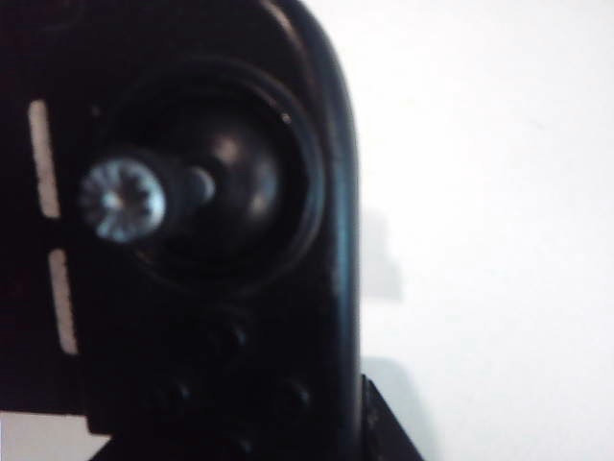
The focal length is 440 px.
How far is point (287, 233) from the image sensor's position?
0.063m

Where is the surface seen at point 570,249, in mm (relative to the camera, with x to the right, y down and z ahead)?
(54, 4, 92)

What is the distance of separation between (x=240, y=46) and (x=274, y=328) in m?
0.041

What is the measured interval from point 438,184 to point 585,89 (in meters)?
0.032

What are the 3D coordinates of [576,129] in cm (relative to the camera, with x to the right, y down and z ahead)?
(5.2, -2.0, 8.7)

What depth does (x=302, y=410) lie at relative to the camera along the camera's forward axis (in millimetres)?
67

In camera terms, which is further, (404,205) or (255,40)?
(404,205)

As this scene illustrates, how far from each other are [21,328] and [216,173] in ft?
0.172

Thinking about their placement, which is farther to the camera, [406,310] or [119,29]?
[406,310]

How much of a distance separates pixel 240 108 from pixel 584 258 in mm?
78

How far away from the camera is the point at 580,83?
8.5 centimetres

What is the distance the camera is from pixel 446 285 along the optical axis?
0.099m

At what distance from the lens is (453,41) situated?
0.283ft

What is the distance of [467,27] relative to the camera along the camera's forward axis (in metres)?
0.085

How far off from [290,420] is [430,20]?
3.05 inches

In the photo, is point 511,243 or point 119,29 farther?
point 511,243

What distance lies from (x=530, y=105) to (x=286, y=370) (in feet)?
0.226

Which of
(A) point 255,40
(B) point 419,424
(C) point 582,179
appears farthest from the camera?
(B) point 419,424

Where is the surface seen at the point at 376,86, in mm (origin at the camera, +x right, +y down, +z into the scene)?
(13, -30, 91)

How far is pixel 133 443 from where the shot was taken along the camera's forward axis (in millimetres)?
71

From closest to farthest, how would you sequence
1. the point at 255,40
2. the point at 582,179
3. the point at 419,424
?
the point at 255,40 → the point at 582,179 → the point at 419,424

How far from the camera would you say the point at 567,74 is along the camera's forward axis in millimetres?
85

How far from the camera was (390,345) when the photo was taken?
0.346 ft
